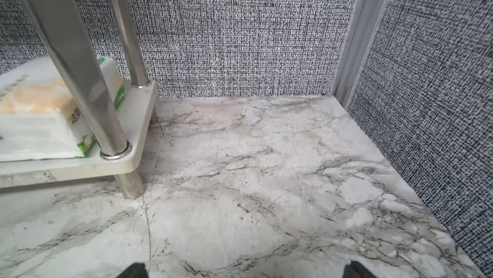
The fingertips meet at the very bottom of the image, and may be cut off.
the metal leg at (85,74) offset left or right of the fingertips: 5 in to the left
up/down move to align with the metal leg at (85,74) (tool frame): 3 in up
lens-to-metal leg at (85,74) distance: 7 in
